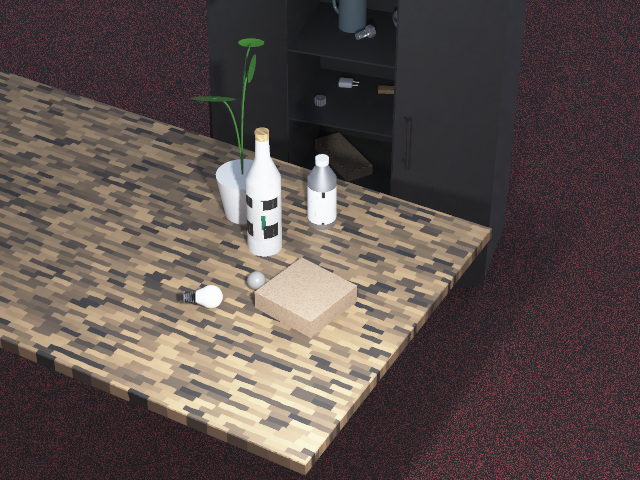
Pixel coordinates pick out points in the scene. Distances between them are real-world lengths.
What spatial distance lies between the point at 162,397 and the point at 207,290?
285 millimetres

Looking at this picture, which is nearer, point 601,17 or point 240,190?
point 240,190

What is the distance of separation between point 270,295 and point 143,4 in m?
2.885

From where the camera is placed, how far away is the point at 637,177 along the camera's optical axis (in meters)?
4.656

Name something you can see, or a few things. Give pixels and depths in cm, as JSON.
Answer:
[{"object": "bottle", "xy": [321, 195], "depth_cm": 316.5}, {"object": "box", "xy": [306, 297], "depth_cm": 296.2}]

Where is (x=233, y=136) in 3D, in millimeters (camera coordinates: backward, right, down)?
(-3919, -236, -283)

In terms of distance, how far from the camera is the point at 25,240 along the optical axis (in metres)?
3.190

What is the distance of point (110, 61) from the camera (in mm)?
5244

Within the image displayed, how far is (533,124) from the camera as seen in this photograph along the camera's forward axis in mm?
4909

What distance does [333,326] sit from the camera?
9.705 ft

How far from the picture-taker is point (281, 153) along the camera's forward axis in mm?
4144

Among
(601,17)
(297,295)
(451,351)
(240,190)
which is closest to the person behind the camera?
(297,295)

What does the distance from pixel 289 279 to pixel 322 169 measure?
28.3cm

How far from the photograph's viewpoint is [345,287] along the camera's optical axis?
2988mm

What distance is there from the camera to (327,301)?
295.2cm

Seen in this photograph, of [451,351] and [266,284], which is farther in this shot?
[451,351]

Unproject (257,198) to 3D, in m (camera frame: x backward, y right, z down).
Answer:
(-3.054, -0.133, -0.088)

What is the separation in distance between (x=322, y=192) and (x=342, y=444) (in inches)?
32.48
